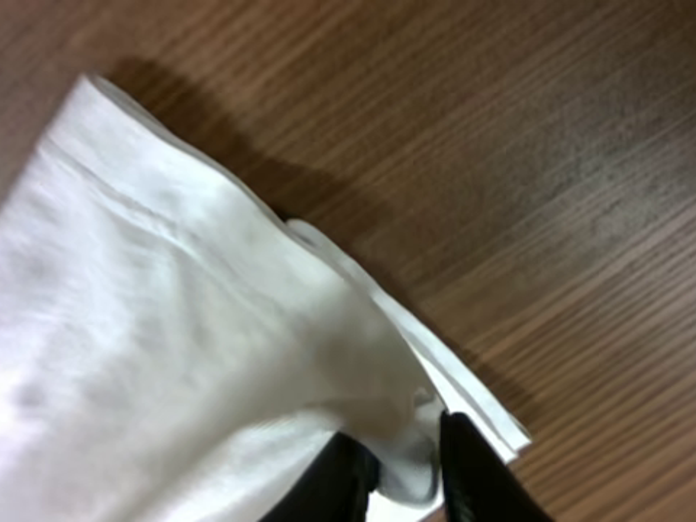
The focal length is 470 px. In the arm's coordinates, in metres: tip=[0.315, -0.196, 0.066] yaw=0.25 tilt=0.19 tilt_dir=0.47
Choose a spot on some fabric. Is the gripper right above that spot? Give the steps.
Fabric: pixel (179, 338)
Spot straight below the gripper: (370, 281)
Gap right in the picture ≈ -0.064 m
Gap up in the picture ≈ -0.015 m
Picture right, in the arm's axes = (cos(yaw), sin(yaw)) = (cos(0.25), sin(0.25)) = (0.969, 0.247)
Picture up, in the arm's axes = (-sin(yaw), cos(yaw)) = (-0.247, 0.969)
Move = gap right · picture right + gap up · picture up = -0.064 · (0.969, 0.247) + (-0.015) · (-0.247, 0.969) = (-0.058, -0.030) m
Target = tip + move = (0.315, -0.196) + (-0.058, -0.030) = (0.257, -0.226) m
Distance to move = √((-0.058)² + (-0.030)²) = 0.065 m
Lined up (within 0.02 m)? 0.065 ≥ 0.02, so no
